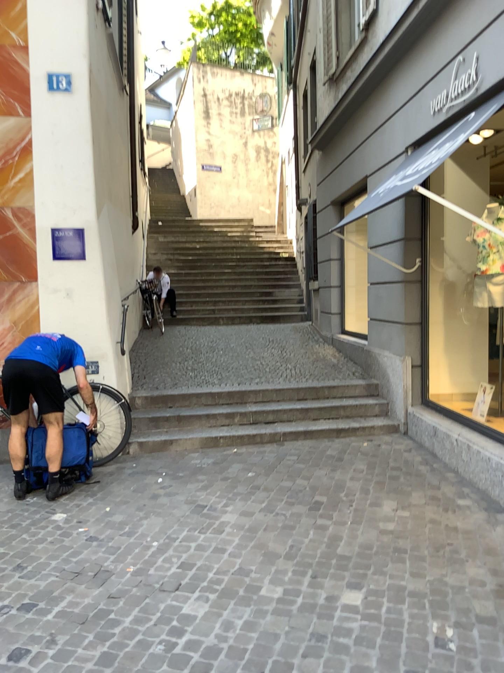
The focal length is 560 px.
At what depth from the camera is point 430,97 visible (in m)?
4.56

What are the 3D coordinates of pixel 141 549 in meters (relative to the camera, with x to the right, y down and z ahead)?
(-0.66, 1.26, 3.30)

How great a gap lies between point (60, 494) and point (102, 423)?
84 cm

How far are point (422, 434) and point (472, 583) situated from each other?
6.94ft

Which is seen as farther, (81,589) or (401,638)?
(81,589)

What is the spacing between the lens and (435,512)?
3660mm

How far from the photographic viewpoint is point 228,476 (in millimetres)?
4441

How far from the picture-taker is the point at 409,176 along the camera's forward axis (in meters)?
3.47

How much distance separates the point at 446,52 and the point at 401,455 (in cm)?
324

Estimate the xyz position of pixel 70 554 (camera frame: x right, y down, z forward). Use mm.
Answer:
(-1058, 1277, 3250)

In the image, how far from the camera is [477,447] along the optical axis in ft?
13.4

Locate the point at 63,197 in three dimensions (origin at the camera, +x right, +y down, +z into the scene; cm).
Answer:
(-165, -119, 486)

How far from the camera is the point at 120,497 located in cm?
408

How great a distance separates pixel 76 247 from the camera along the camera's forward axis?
492 centimetres

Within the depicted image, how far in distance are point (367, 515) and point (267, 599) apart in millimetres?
1125

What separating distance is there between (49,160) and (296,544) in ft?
12.3

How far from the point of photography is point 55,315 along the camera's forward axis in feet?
16.1

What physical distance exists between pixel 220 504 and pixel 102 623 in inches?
54.2

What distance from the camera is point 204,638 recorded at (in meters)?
2.48
